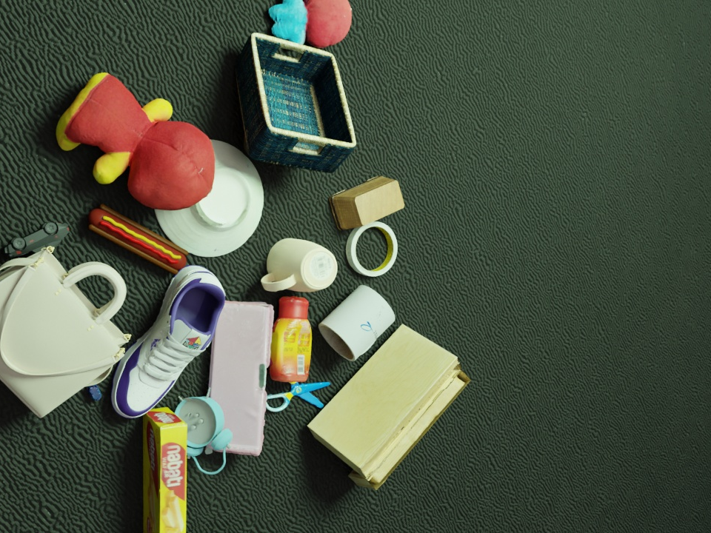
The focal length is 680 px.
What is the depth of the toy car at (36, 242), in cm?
90.3
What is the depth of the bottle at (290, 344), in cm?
108.0
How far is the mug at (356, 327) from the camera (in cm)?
113.5
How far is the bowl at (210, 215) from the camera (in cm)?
100.5
